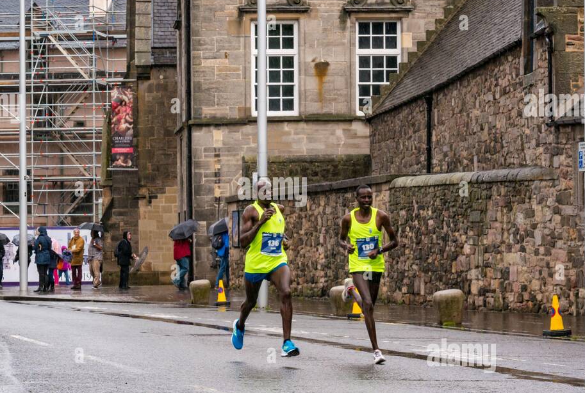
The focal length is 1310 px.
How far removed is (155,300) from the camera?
3099cm

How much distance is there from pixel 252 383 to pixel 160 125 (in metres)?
37.2

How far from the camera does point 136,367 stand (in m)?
12.9

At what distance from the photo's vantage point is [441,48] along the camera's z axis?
113ft

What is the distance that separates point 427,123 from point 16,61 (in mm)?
37908

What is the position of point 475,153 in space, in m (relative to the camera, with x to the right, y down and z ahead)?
(3.77, -0.89, 27.11)

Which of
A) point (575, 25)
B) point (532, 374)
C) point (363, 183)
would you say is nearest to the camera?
point (532, 374)

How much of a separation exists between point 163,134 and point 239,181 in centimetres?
1202

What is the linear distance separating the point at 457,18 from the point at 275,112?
5611 millimetres

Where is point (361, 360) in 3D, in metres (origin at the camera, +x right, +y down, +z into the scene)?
(0.74, 1.75, 14.01)

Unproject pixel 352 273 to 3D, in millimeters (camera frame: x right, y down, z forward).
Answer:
(655, 840, 14242)

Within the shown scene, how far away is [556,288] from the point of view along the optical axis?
71.0 feet

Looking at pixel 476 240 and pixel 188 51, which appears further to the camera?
pixel 188 51

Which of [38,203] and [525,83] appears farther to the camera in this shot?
[38,203]

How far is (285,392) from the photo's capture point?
10.7 meters

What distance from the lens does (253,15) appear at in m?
36.1

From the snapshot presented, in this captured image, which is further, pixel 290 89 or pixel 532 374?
pixel 290 89

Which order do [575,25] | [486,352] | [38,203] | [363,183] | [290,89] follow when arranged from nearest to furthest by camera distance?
[486,352] < [575,25] < [363,183] < [290,89] < [38,203]

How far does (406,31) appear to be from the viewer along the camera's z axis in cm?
3692

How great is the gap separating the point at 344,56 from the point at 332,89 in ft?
3.28

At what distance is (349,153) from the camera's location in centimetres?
3681

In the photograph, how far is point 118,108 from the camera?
47.4 m

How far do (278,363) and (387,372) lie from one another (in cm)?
133
